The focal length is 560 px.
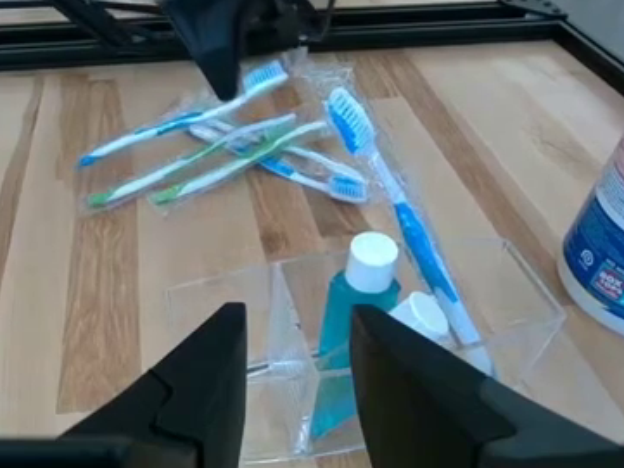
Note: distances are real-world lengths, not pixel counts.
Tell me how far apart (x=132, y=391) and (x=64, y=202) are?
38.3 centimetres

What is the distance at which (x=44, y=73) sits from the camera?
21.57 inches

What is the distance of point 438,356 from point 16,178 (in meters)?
0.432

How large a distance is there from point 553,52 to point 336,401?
563mm

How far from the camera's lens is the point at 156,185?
0.433 meters

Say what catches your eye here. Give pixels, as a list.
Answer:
- blue tube [341,341]

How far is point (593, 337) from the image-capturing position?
14.57 inches

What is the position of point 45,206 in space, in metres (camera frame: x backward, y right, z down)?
(-0.405, -0.202, -0.021)

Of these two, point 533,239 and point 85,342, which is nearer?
point 85,342

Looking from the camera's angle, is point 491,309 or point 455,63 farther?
point 455,63

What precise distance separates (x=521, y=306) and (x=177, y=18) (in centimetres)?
29.8

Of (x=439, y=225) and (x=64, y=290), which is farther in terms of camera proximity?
(x=439, y=225)

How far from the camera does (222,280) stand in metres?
0.371

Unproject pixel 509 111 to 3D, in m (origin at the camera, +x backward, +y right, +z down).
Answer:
(-0.568, 0.189, -0.119)

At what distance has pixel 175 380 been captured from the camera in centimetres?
7.1

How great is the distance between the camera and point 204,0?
36.7 cm

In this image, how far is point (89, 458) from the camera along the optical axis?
3.4cm

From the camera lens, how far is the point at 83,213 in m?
0.403
